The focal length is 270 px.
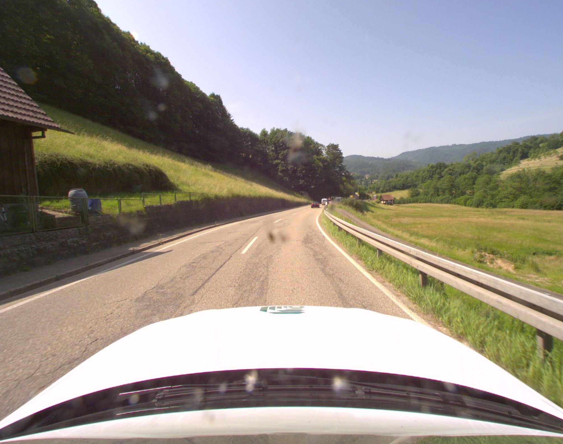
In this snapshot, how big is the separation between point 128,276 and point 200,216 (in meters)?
14.5

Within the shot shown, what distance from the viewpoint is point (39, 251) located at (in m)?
6.78

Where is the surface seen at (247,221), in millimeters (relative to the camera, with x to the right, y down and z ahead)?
(-2992, -138, 23439)

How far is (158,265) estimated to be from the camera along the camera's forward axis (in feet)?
23.3

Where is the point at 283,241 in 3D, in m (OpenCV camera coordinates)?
(0.06, 0.72, 10.70)

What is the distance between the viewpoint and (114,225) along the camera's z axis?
10180 millimetres

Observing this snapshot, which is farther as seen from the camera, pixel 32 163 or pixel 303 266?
pixel 32 163

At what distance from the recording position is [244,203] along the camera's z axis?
1255 inches

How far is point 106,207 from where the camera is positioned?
394 inches

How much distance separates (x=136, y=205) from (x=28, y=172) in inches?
166

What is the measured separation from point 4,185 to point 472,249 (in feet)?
115

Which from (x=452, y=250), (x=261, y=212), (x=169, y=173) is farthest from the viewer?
(x=261, y=212)

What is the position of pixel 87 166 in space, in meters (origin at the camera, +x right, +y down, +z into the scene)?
(-10.46, -2.97, 14.40)

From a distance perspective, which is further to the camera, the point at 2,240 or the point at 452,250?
the point at 452,250

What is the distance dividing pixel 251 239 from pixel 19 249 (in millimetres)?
7196

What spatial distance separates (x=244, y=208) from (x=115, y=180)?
1472cm

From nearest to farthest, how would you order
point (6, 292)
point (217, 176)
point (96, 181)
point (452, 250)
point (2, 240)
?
point (6, 292), point (2, 240), point (96, 181), point (452, 250), point (217, 176)

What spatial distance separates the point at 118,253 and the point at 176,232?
6.24 m

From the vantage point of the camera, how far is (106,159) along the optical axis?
61.5 ft

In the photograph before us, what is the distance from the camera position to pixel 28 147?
27.7 feet

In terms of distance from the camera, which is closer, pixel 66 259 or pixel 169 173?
pixel 66 259

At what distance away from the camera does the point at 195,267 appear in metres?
6.60

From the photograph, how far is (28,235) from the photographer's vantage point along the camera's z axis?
21.7 ft
